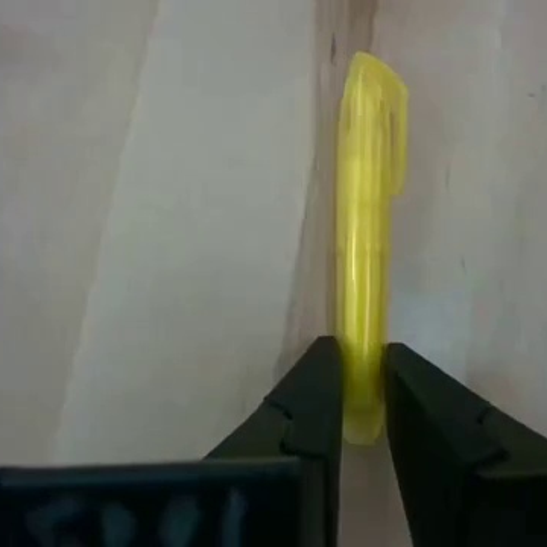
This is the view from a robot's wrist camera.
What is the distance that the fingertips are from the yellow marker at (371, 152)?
The Euclidean distance from the gripper fingertips to the yellow marker at (371, 152) is 1.9 in.

